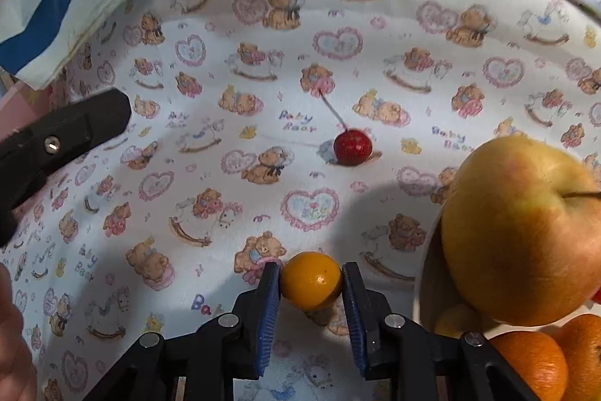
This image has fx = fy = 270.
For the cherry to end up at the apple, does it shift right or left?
right
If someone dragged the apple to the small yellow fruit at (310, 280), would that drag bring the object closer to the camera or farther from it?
farther
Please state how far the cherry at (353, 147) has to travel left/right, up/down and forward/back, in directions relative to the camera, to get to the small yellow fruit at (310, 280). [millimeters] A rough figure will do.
left: 28 / down: 67 / back: 70
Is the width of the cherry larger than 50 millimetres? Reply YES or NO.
NO.
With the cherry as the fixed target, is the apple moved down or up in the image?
up
